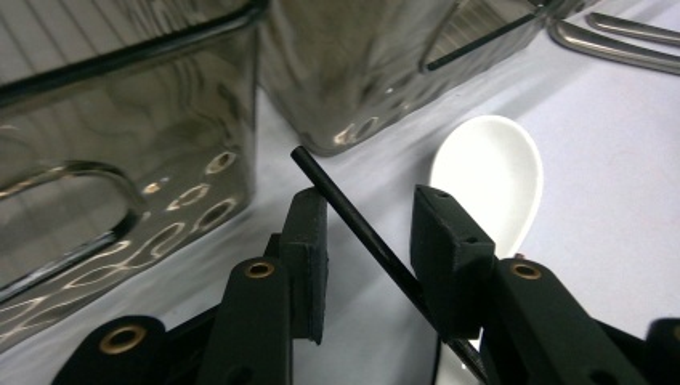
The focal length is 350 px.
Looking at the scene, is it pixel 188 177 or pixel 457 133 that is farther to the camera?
pixel 457 133

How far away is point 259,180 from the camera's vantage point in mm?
126

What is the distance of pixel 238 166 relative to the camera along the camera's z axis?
0.09m

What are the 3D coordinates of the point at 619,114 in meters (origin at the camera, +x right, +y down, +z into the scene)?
(0.153, -0.042, 0.187)

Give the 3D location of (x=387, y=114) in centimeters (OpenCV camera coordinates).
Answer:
(1.9, -2.9, 13.3)

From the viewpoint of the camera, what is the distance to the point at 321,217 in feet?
0.28

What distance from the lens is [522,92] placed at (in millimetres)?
177

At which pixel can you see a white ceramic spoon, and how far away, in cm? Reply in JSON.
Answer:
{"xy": [489, 175], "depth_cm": 12.9}

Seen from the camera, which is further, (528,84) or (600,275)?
(528,84)

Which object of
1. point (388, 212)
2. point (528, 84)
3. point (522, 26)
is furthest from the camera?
point (528, 84)

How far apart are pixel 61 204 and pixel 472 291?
7.8cm

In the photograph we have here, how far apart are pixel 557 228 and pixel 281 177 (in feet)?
0.38

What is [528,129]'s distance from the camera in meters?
0.17

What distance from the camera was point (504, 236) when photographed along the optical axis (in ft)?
0.41

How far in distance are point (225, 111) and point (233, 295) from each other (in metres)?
0.04

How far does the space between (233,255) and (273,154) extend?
4.1 cm

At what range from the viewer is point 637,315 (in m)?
0.14

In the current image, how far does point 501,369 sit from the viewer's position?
6.4 centimetres
